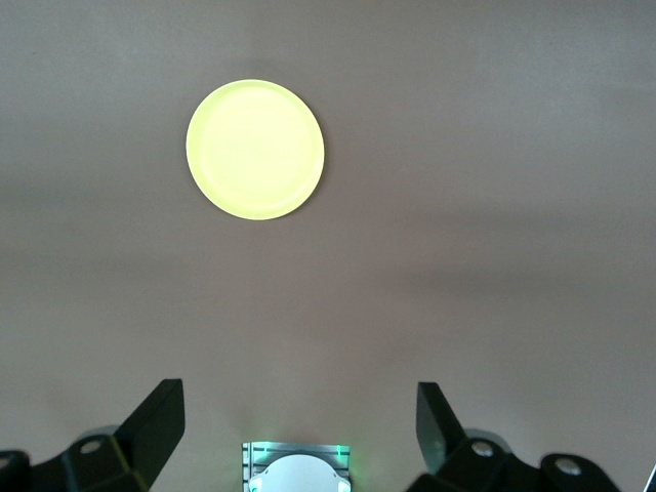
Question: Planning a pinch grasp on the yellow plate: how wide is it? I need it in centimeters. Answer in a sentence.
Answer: I'd estimate 18.5 cm.

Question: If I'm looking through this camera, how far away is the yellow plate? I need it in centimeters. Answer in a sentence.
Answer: The yellow plate sits about 54.8 cm away.

